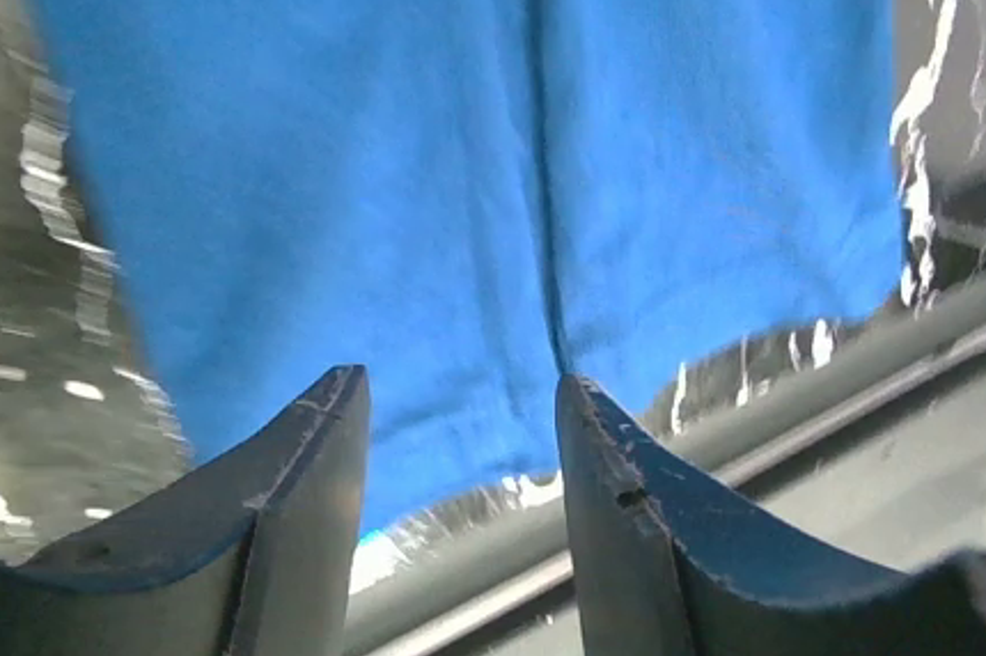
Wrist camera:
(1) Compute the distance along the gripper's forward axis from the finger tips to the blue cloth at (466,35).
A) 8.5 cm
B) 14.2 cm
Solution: A)
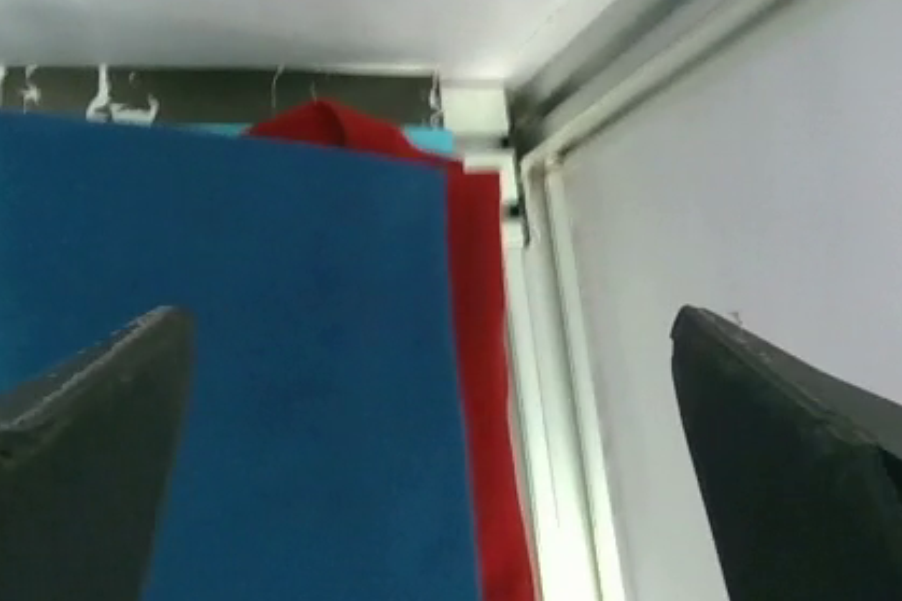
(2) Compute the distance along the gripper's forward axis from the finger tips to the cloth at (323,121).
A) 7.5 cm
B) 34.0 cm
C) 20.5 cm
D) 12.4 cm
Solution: D)
